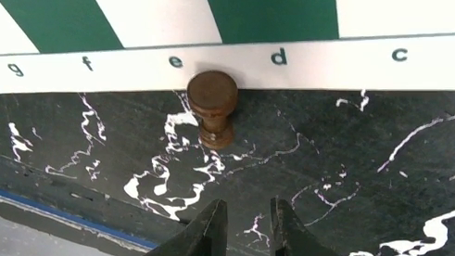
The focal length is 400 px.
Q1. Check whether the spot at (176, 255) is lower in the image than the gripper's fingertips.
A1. Yes.

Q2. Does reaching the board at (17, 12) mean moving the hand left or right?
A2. Left.

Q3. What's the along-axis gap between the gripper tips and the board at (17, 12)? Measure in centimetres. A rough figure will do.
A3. About 4 centimetres.

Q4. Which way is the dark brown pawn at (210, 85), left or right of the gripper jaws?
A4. Left.

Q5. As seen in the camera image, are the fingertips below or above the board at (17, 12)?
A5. Below.

